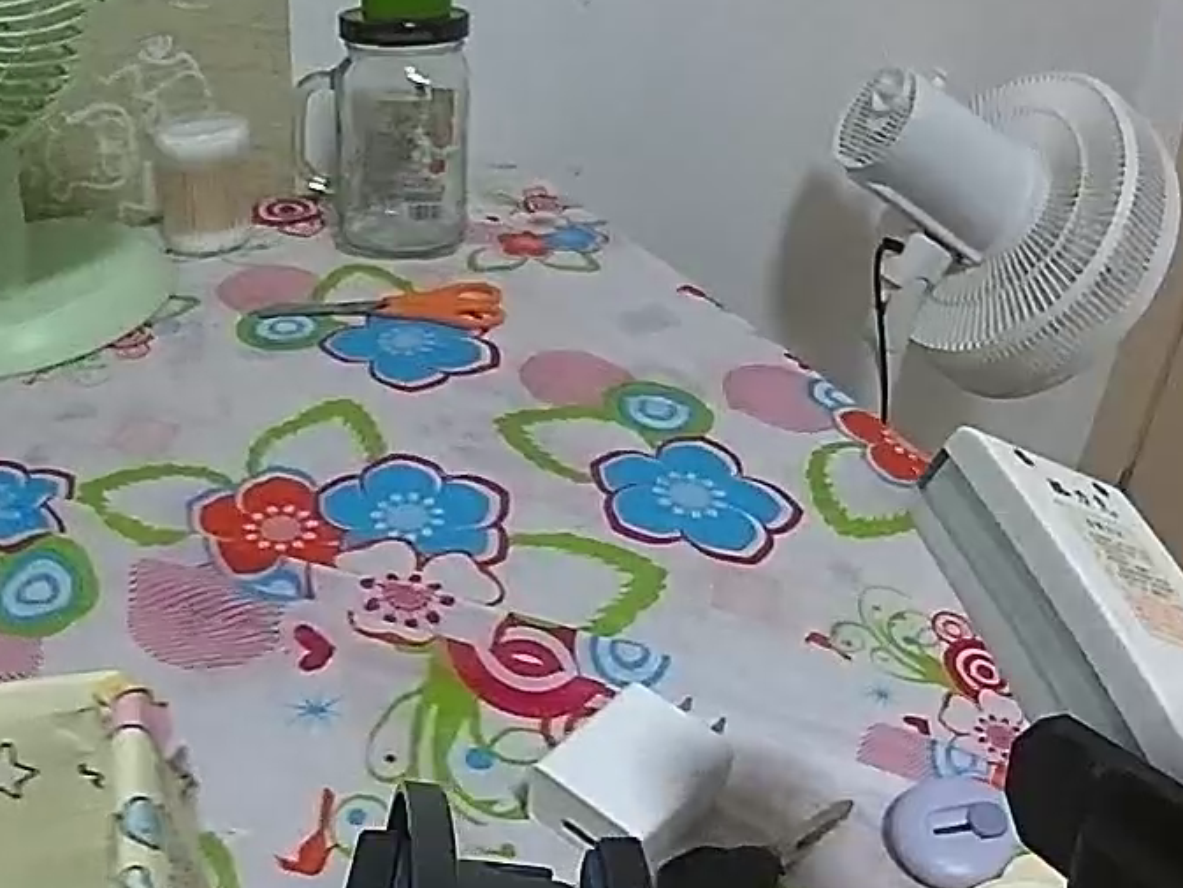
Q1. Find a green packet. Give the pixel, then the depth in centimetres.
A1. Not in frame.

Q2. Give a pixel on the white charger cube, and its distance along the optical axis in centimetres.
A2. (635, 774), 29 cm

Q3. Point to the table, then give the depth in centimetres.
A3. (195, 410), 47 cm

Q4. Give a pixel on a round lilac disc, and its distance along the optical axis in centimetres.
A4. (951, 827), 29 cm

